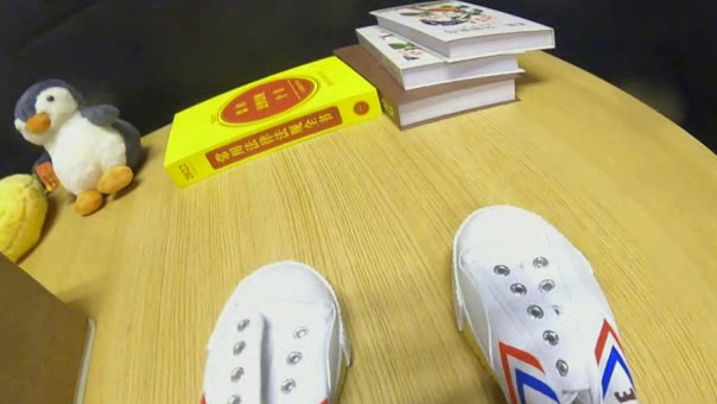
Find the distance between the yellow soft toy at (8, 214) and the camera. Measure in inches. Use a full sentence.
The estimated depth of the yellow soft toy at (8, 214) from the camera is 15.3 in.
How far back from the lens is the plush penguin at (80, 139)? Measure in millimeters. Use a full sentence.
The range from the camera to the plush penguin at (80, 139) is 426 mm.
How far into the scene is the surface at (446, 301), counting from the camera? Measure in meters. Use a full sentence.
Looking through the camera, the surface at (446, 301) is about 0.248 m away.
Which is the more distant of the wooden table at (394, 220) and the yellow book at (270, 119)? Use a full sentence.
In terms of distance to the camera, between the wooden table at (394, 220) and the yellow book at (270, 119) the larger belongs to the yellow book.
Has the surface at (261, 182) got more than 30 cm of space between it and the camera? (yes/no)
Yes.
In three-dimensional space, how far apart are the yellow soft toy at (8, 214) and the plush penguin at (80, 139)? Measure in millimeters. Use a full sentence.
The distance from the yellow soft toy at (8, 214) to the plush penguin at (80, 139) is 166 mm.
